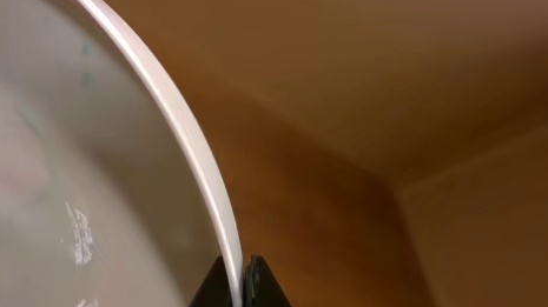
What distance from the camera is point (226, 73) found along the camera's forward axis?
596mm

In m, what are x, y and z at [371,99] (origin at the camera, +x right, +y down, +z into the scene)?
(0.173, -0.097, 0.695)

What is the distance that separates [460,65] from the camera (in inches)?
25.89

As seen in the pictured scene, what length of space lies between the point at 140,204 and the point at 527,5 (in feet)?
2.162

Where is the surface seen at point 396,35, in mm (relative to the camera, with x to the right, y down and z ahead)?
(183, -178, 583)

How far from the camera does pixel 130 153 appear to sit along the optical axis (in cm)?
10.2

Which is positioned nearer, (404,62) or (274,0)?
(274,0)

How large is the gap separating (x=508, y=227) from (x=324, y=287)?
1.518 feet

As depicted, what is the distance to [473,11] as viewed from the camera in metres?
0.568

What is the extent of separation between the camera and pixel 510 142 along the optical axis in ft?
2.770

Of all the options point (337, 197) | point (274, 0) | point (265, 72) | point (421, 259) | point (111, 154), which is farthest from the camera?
point (421, 259)

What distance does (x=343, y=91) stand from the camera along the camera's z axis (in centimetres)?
66.7

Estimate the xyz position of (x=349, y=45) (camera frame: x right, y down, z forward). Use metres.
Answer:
(0.113, -0.165, 0.585)

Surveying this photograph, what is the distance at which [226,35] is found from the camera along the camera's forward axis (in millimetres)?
539

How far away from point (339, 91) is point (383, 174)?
1.077 ft

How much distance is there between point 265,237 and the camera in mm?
516

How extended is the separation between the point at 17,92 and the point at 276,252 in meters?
0.443

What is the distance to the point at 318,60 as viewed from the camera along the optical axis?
60.3 cm

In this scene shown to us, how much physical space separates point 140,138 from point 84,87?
2.2 cm

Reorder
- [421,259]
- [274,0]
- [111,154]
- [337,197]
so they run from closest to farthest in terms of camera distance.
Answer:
[111,154] → [274,0] → [337,197] → [421,259]

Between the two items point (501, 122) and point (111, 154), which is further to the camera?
point (501, 122)

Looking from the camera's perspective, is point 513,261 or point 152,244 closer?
point 152,244

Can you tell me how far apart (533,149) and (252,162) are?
609 mm
